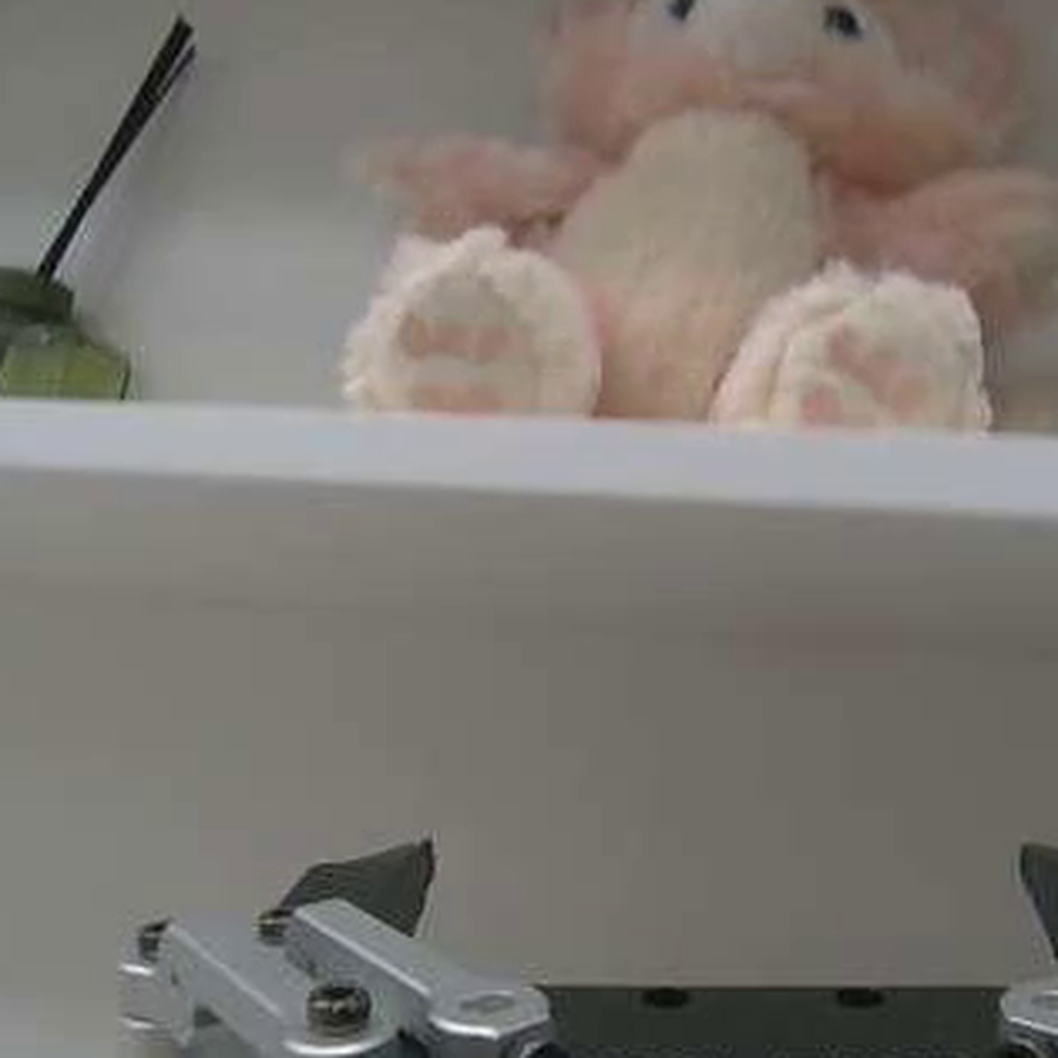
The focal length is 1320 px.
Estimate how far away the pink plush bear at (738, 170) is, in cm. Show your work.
Real span ≈ 23.0 cm
Endpoints: (383, 156), (1050, 184)
Apparent span = √((1050 − 383)² + (184 − 156)²) = 668 px
Distance from the camera = focal length × real span / apparent span = 1320 × 23.0 / 668 = 45.4 cm
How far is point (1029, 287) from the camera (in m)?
0.430
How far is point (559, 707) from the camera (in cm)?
53.0
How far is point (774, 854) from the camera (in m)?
0.505
